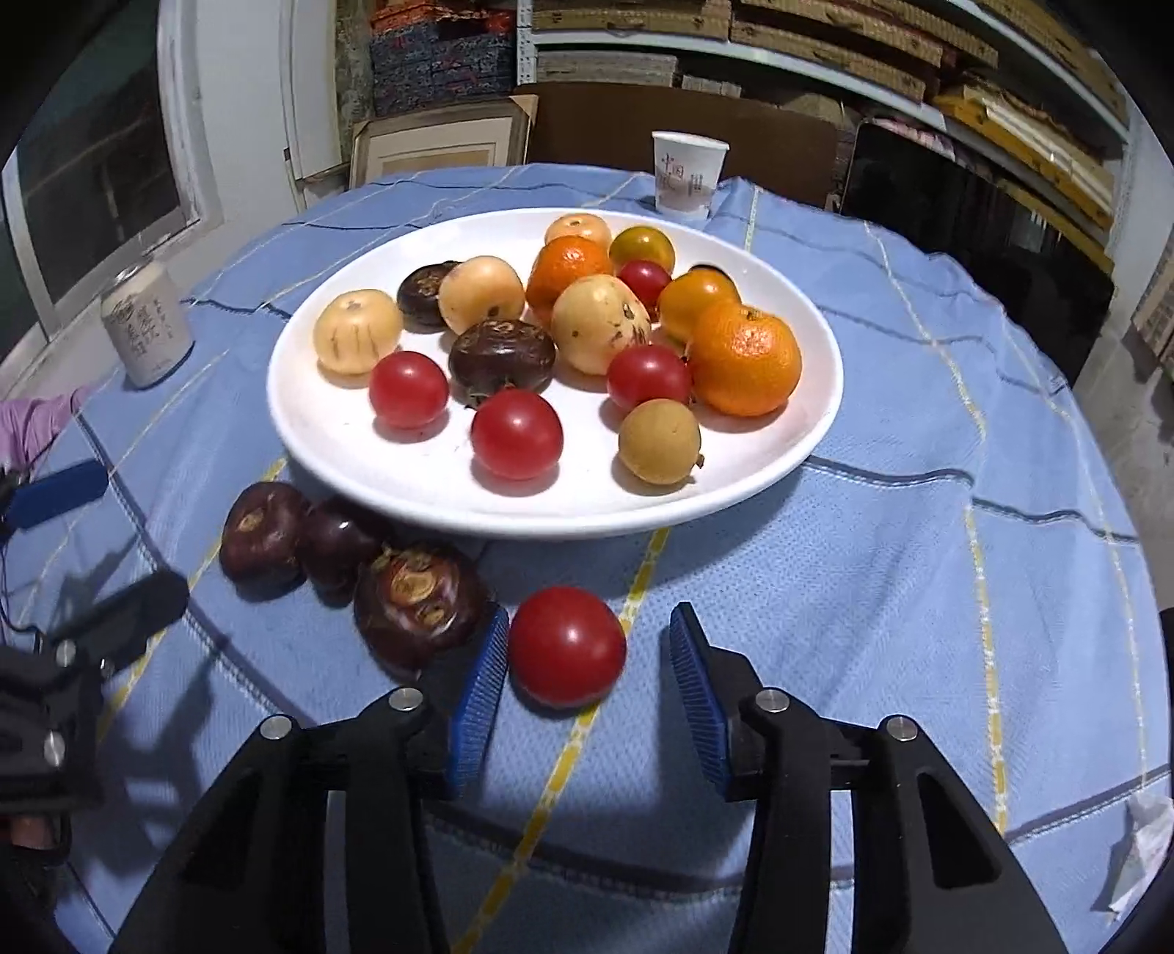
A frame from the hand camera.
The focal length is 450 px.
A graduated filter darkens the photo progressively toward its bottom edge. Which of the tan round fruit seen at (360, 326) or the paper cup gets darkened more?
the tan round fruit
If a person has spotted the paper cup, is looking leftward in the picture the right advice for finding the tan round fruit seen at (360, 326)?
yes
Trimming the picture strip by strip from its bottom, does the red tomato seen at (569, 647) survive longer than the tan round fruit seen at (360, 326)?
no
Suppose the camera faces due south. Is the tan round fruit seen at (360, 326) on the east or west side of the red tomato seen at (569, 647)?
east
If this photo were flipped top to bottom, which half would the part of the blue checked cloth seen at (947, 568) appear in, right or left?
right
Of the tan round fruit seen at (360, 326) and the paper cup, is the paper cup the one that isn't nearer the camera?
yes
